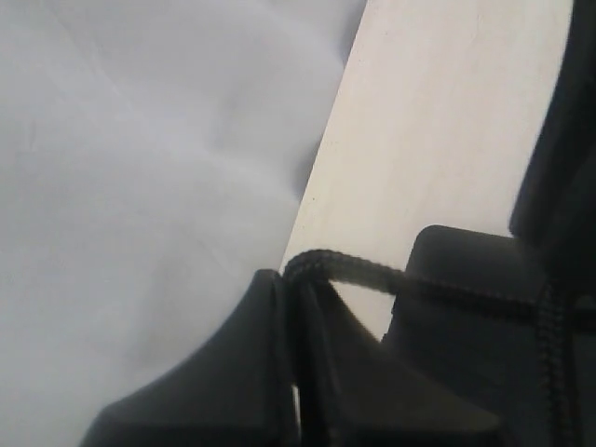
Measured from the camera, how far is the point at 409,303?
274 millimetres

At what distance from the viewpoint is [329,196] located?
468mm

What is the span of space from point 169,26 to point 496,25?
282 mm

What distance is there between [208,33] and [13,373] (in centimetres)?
32.9

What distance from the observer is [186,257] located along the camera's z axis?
1.406 ft

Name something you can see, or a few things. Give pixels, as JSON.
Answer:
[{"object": "black cord", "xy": [354, 269]}]

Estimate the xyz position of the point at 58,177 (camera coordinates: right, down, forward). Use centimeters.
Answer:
(-18.5, -1.9, 36.0)

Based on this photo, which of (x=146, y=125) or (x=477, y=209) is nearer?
(x=477, y=209)

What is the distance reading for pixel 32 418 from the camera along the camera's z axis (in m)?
0.35

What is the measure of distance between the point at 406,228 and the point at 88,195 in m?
0.26

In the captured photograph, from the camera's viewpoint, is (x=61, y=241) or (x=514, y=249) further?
(x=61, y=241)

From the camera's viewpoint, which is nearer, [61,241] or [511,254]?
[511,254]

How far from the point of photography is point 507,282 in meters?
0.23

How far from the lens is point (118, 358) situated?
39.8cm

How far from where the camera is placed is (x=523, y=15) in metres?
0.37

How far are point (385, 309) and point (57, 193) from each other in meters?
0.27

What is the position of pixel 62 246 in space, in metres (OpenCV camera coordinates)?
(-0.184, 0.035, 0.366)

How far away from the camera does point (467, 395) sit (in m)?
0.23
